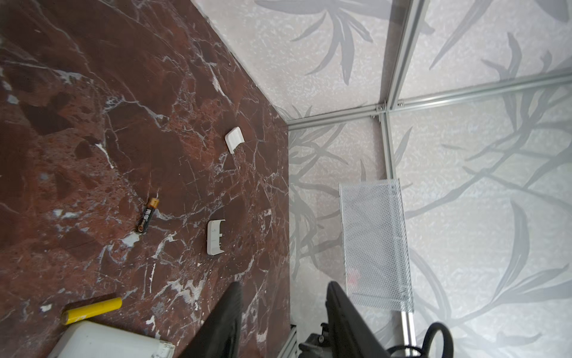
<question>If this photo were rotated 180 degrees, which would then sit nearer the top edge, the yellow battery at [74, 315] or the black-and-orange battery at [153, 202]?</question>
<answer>the yellow battery</answer>
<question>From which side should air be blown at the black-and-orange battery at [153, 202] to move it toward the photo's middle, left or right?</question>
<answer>left</answer>
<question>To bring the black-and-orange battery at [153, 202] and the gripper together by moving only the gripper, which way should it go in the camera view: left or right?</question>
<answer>left</answer>
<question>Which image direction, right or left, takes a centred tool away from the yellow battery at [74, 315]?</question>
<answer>right</answer>
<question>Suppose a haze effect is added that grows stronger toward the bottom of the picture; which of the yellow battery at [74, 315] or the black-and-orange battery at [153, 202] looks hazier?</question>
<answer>the yellow battery</answer>
